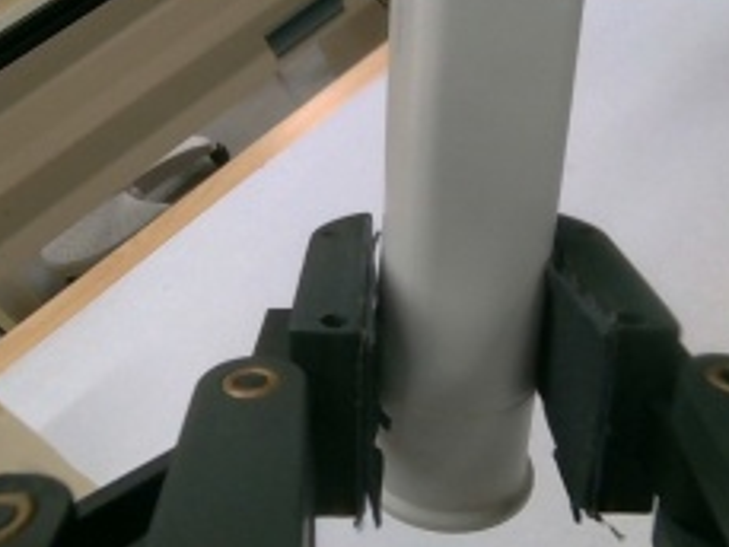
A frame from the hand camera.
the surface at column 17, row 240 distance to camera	53.8 inches
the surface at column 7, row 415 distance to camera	9.4 inches
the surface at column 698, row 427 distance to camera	2.5 inches
